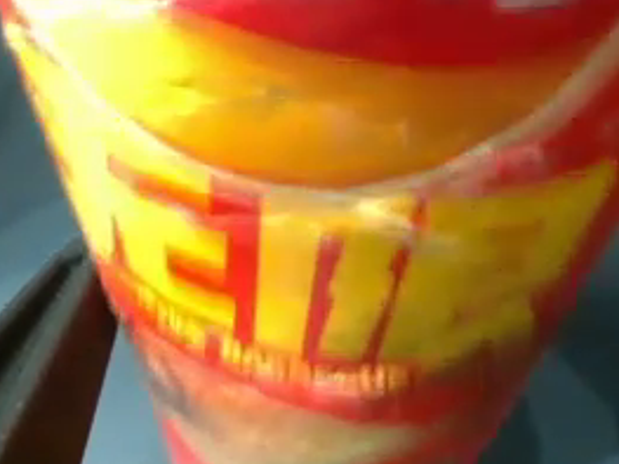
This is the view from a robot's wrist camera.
camera-to-point at [318, 361] distance (inches)	3.2
camera-to-point at [613, 286] distance (inches)	8.7
camera-to-point at [276, 257] distance (inches)	2.7
camera-to-point at [20, 227] distance (inches)	9.0
camera-to-point at [170, 347] distance (inches)	3.6
camera-to-point at [253, 286] distance (inches)	2.9
sensor-to-point at [24, 422] distance (inches)	3.4
